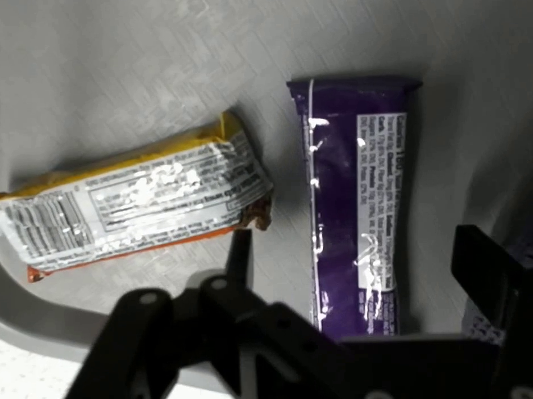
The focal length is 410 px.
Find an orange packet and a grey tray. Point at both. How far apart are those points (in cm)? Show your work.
Orange packet: pixel (136, 196), depth ≈ 16.1 cm
Grey tray: pixel (108, 74), depth ≈ 17.3 cm
Offset across the image ≈ 5.3 cm
Depth offset = 17.3 − 16.1 = 1.2 cm
Straight-line distance = √(offset across the image² + depth offset²) = √(5.3² + 1.2²) = 5.4 cm
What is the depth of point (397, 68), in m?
0.162
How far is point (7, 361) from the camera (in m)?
0.231
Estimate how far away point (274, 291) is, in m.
0.200
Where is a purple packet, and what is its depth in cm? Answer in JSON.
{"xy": [352, 198], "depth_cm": 16.1}
